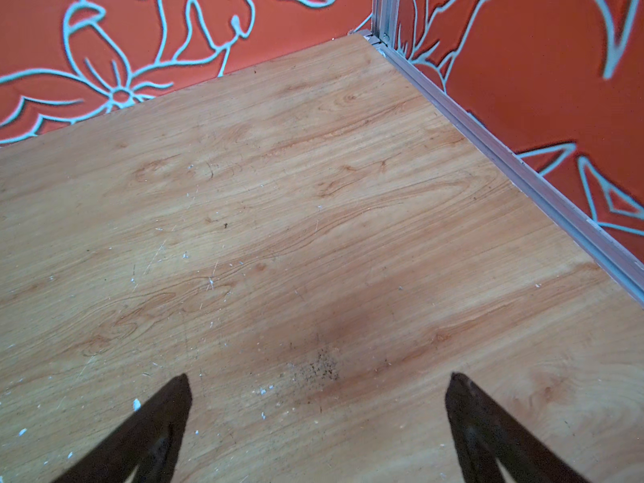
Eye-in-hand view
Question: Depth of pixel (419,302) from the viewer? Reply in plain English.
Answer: Approximately 8.8 inches.

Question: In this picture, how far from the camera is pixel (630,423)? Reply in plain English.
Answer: Roughly 6.8 inches.

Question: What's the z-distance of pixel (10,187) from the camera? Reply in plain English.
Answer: About 13.4 inches from the camera.

